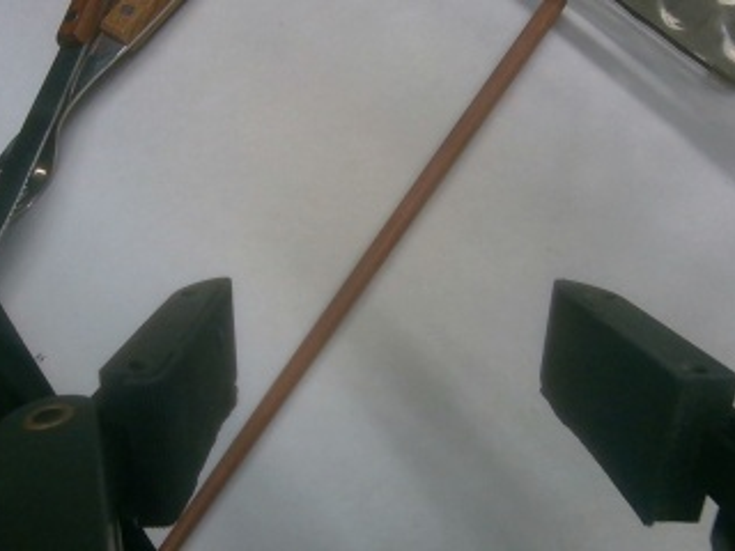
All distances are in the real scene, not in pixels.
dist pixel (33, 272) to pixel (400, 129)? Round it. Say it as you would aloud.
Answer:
fourteen centimetres
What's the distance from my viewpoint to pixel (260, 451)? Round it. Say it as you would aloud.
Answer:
fifteen centimetres
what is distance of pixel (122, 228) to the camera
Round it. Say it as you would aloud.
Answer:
seventeen centimetres
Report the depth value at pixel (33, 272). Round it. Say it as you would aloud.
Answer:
seventeen centimetres
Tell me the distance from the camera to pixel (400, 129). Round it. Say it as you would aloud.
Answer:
eighteen centimetres
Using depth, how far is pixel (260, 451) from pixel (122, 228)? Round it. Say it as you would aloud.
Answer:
nine centimetres
